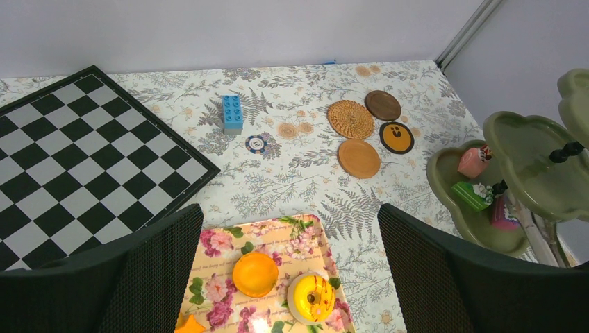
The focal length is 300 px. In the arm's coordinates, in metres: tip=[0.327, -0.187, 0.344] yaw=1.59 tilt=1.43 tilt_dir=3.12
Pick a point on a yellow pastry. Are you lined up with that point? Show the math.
Yellow pastry: pixel (312, 291)
Going straight down, the gripper lands at: (238, 301)
Gap right in the picture ≈ 0.100 m
Gap up in the picture ≈ 0.013 m
Picture right, in the arm's axes = (cos(yaw), sin(yaw)) = (cos(1.59), sin(1.59)) = (-0.019, 1.000)
Picture up, in the arm's axes = (-sin(yaw), cos(yaw)) = (-1.000, -0.019)
Move = gap right * picture right + gap up * picture up = 0.100 * (-0.019, 1.000) + 0.013 * (-1.000, -0.019) = (-0.015, 0.100) m
New position = tip + move = (0.327, -0.187) + (-0.015, 0.100) = (0.312, -0.087) m
Distance to move = sqrt((-0.015)^2 + 0.100^2) = 0.101 m
Lined up (within 0.02 m)? 0.101 >= 0.02, so no
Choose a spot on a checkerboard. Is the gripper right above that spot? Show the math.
Checkerboard: pixel (101, 170)
Going straight down, the gripper lands at: (238, 301)
Gap right in the picture ≈ -0.226 m
Gap up in the picture ≈ 0.174 m
Picture right, in the arm's axes = (cos(yaw), sin(yaw)) = (cos(1.59), sin(1.59)) = (-0.019, 1.000)
Picture up, in the arm's axes = (-sin(yaw), cos(yaw)) = (-1.000, -0.019)
Move = gap right * picture right + gap up * picture up = -0.226 * (-0.019, 1.000) + 0.174 * (-1.000, -0.019) = (-0.170, -0.229) m
New position = tip + move = (0.327, -0.187) + (-0.170, -0.229) = (0.157, -0.416) m
Distance to move = sqrt((-0.170)^2 + (-0.229)^2) = 0.285 m
Lined up (within 0.02 m)? 0.285 >= 0.02, so no
